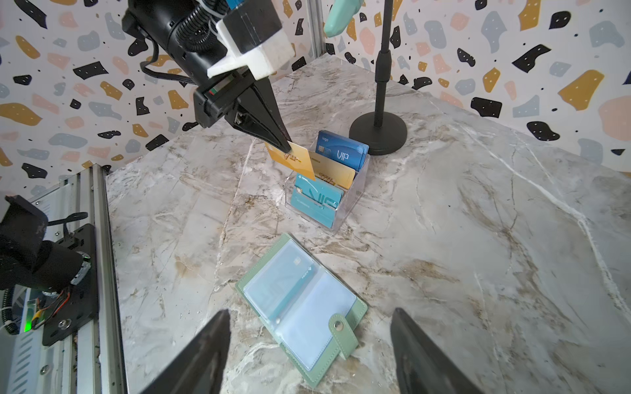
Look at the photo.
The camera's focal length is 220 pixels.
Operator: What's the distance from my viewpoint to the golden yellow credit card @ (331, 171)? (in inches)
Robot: 13.9
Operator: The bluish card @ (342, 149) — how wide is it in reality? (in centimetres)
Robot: 3.8
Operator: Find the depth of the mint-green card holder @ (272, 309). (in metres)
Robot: 0.289
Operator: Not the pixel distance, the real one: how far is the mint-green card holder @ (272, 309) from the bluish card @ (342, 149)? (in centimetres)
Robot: 24.2
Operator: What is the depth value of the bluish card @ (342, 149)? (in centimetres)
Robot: 35.8
